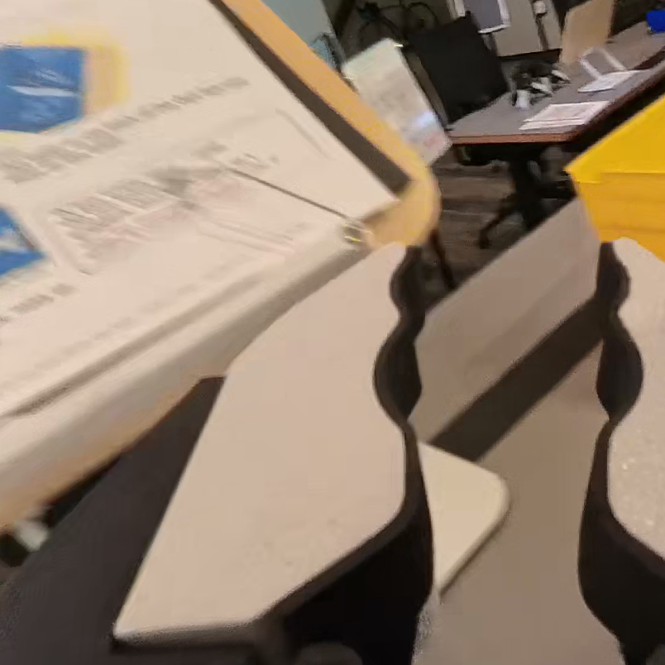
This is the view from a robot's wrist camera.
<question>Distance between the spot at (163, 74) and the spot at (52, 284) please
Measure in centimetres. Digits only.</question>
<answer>13.0</answer>
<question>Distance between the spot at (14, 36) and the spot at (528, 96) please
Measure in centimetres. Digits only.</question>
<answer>263.7</answer>
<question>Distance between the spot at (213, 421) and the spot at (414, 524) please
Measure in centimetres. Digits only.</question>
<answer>3.1</answer>
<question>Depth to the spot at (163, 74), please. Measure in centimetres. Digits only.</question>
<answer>37.1</answer>
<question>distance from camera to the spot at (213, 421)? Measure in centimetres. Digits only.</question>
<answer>9.2</answer>
